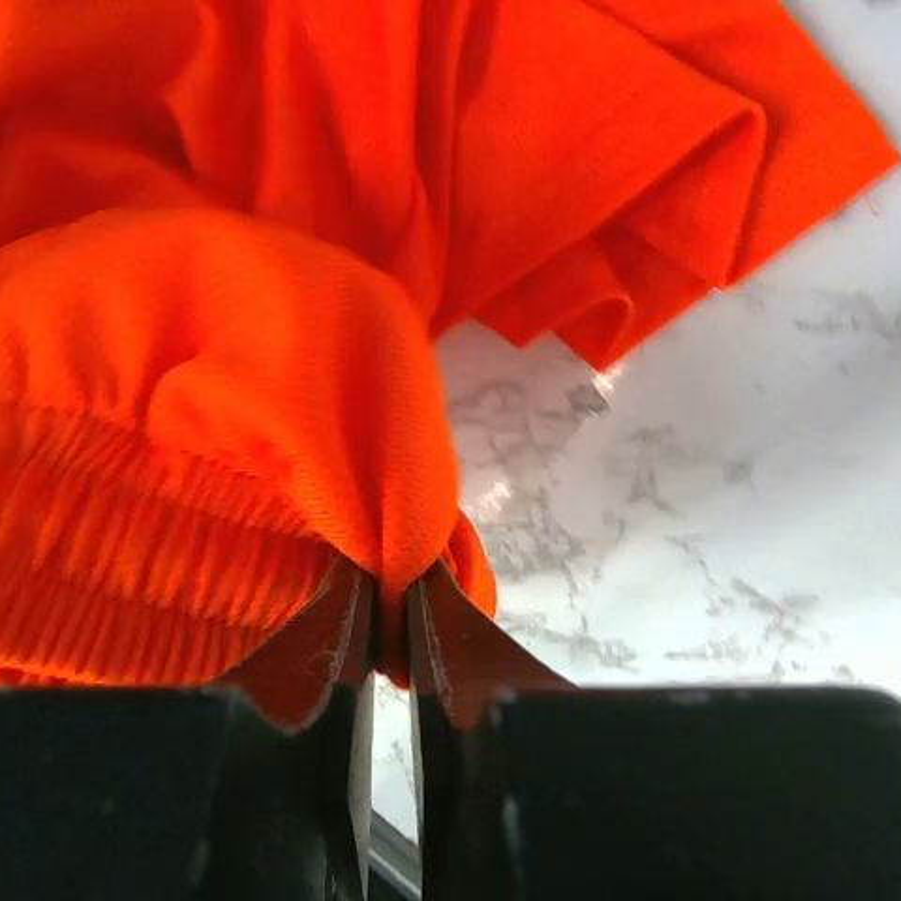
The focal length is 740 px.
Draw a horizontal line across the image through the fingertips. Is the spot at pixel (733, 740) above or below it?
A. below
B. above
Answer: A. below
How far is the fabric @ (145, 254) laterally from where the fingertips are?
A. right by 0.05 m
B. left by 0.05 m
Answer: B. left by 0.05 m
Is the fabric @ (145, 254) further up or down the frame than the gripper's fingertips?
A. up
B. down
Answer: A. up
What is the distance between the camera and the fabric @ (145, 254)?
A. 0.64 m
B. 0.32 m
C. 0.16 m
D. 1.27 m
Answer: C. 0.16 m
